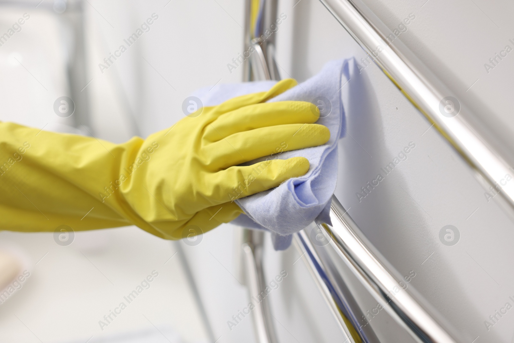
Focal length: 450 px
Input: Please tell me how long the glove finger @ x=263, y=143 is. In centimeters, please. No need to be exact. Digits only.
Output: 8
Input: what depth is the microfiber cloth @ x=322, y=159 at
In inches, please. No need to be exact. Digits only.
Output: 11
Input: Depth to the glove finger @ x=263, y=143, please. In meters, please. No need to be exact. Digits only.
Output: 0.29
